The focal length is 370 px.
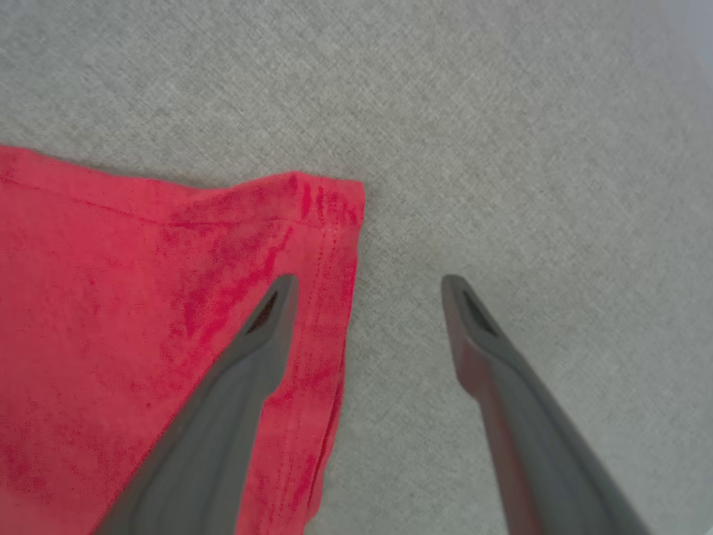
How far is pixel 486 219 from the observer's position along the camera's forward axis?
0.166 meters

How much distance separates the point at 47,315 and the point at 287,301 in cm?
11.3

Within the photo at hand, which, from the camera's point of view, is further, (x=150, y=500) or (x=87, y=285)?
(x=87, y=285)

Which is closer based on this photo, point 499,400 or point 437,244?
point 499,400

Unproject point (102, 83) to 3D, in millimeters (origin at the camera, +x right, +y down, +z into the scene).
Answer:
(-93, -67, 130)

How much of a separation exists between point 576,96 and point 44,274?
0.793 ft

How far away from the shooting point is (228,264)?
14.6 centimetres

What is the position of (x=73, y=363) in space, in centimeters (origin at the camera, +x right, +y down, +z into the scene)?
(-11.4, 3.9, 14.5)

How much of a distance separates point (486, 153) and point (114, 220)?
15.6cm

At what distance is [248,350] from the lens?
78mm

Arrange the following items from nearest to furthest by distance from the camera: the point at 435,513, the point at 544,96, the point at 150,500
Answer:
the point at 150,500 → the point at 544,96 → the point at 435,513

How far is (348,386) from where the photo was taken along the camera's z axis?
16.9 cm

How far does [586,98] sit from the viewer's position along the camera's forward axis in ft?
0.554

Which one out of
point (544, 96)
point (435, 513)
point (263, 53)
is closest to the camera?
point (263, 53)

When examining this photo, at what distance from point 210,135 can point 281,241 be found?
0.049 m

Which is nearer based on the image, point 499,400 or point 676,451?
point 499,400

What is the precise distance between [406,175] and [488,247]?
0.052 m

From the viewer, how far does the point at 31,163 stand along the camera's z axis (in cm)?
13.0

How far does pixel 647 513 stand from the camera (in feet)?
0.755

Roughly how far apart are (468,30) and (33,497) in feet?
0.899

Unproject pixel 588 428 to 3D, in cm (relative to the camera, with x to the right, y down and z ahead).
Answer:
(13.2, 9.2, 20.2)

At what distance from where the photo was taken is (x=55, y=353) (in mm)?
143

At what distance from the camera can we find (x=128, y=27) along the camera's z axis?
12.9 cm
